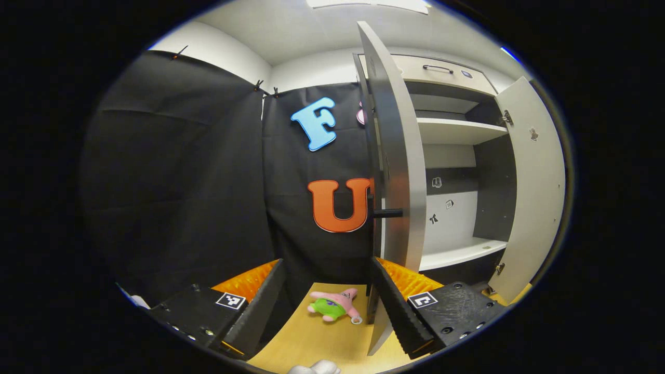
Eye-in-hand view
Would you say the spot at pixel [366, 175] or the spot at pixel [233, 204] is farther from the camera?
Answer:
The spot at pixel [366, 175].
How far from the camera would you say the spot at pixel [255, 248] is (inches)?
Answer:
29.9 inches.
Compute the norm of the vector from the spot at pixel [322, 103] to the spot at pixel [233, 204]. [inches]
Answer:
29.8 inches.
Compute the depth of the spot at pixel [322, 103] in camera coordinates. [inches]
Answer:
31.9 inches.
Tell me the distance from the viewpoint to the spot at pixel [318, 135]. [inches]
Answer:
32.3 inches.
i need the depth for the spot at pixel [257, 244]
[inches]
Answer:
30.6 inches.
